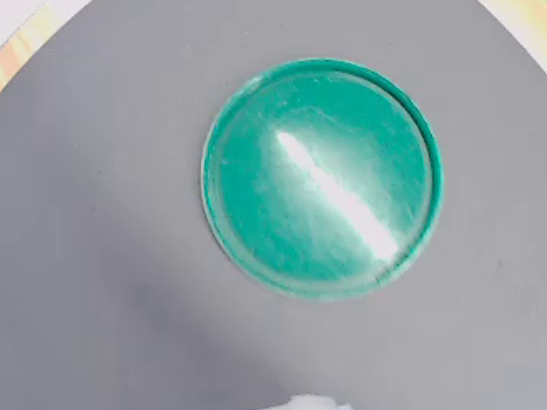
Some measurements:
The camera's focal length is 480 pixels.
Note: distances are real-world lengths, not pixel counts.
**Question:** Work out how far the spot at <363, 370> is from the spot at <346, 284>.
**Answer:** 3.4 centimetres

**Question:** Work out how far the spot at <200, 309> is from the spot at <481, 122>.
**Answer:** 13.3 centimetres

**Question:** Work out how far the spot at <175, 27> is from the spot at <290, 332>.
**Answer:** 13.2 centimetres

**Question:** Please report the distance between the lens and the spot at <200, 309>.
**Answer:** 16.5 centimetres

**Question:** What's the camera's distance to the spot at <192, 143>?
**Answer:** 17.4 centimetres

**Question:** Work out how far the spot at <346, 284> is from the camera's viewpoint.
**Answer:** 16.3 centimetres

